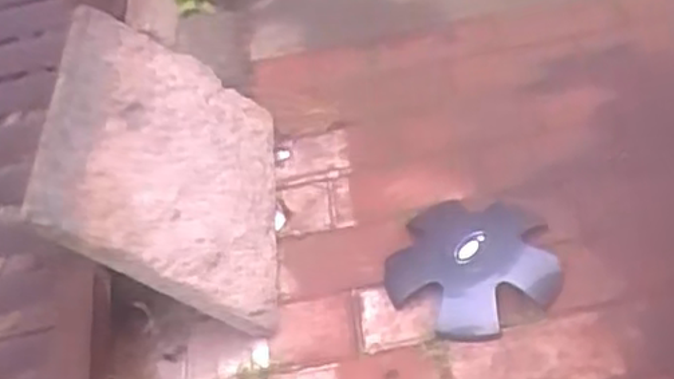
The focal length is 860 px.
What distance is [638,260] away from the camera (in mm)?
1006

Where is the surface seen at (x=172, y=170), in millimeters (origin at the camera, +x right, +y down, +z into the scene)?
(-181, -20, 977)

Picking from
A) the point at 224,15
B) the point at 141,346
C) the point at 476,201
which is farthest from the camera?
the point at 224,15

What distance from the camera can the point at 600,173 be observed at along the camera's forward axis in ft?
3.793

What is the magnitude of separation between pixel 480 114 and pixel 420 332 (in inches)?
15.16

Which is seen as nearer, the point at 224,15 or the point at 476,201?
the point at 476,201

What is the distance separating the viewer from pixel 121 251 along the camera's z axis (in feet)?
2.893

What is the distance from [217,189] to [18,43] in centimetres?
46.0

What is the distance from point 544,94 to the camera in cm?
128.6

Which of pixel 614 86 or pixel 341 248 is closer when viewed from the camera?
pixel 341 248

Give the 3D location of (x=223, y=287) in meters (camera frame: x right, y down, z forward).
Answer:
(-0.123, 0.107, 0.953)

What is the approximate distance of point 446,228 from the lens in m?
1.056

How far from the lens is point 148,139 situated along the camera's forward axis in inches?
38.61

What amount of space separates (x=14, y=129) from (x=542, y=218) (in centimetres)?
68.1

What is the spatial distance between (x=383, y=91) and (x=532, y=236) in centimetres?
34.8

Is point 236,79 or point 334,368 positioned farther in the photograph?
point 236,79

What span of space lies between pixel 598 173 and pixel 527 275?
0.238 metres

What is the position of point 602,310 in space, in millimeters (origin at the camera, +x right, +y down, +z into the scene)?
(302, 137, 956)

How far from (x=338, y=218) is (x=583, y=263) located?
1.037ft

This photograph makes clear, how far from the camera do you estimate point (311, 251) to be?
1.084 meters

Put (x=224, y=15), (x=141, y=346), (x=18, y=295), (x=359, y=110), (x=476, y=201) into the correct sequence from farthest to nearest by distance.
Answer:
(x=224, y=15), (x=359, y=110), (x=476, y=201), (x=141, y=346), (x=18, y=295)

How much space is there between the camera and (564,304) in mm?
977

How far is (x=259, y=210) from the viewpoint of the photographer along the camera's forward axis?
3.547ft
